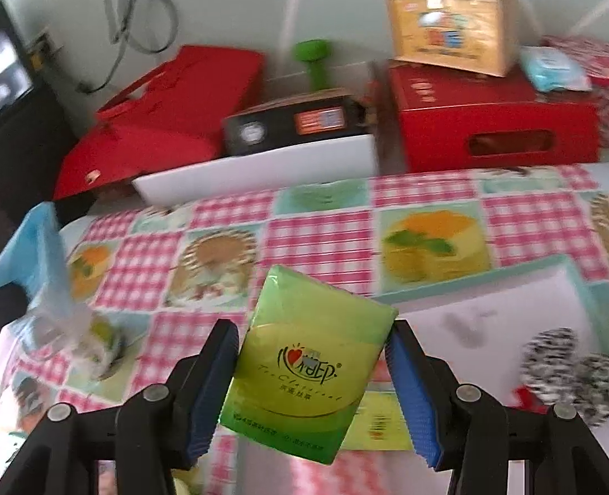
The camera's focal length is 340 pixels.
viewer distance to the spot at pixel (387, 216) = 36.6 centimeters.
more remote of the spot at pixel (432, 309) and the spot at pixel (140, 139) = The spot at pixel (140, 139).
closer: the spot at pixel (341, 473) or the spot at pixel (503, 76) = The spot at pixel (341, 473).
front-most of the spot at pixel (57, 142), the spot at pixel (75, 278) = The spot at pixel (75, 278).
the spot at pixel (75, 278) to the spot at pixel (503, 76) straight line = 74.1 centimeters.
